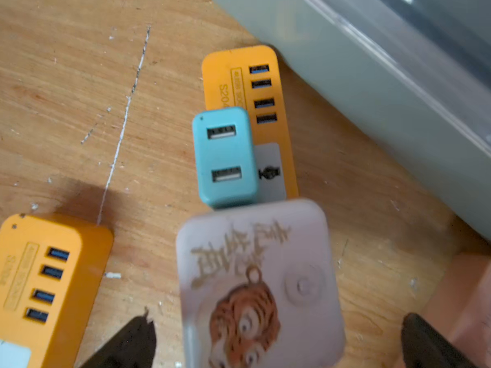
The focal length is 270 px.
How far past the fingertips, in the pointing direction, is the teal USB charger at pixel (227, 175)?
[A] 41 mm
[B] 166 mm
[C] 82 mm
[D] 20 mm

[A] 41 mm

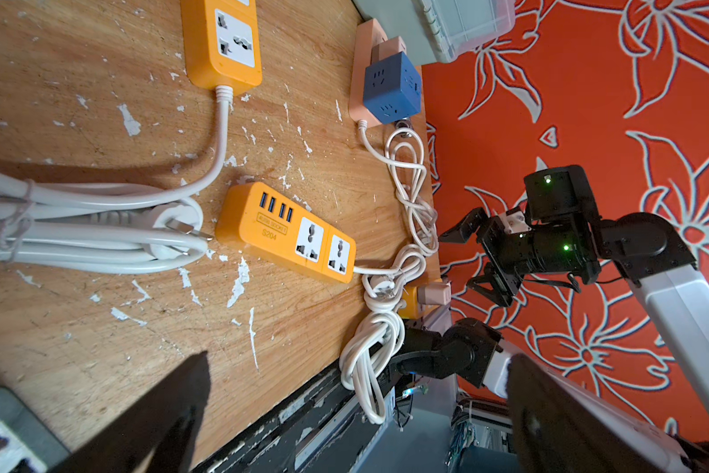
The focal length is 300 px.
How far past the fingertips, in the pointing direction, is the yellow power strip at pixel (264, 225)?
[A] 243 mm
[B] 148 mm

[B] 148 mm

